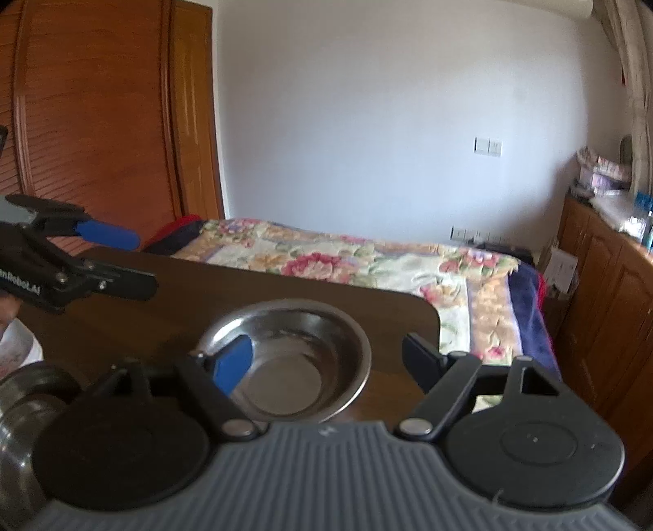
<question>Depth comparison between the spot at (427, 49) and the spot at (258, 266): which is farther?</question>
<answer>the spot at (427, 49)</answer>
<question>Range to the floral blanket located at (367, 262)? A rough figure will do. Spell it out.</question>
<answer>one hundred ten centimetres</answer>
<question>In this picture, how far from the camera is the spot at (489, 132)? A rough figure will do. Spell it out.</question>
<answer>one hundred forty-one centimetres</answer>
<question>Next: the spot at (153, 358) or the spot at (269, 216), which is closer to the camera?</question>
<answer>the spot at (153, 358)</answer>
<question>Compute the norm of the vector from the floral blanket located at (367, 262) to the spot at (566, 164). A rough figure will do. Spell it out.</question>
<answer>one hundred thirty-eight centimetres</answer>
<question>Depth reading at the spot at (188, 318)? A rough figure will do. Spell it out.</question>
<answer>twenty-nine centimetres</answer>
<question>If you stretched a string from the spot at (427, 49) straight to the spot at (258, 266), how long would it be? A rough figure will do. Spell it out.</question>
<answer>one hundred forty-nine centimetres</answer>
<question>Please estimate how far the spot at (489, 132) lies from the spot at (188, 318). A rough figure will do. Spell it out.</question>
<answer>one hundred seventy-four centimetres</answer>
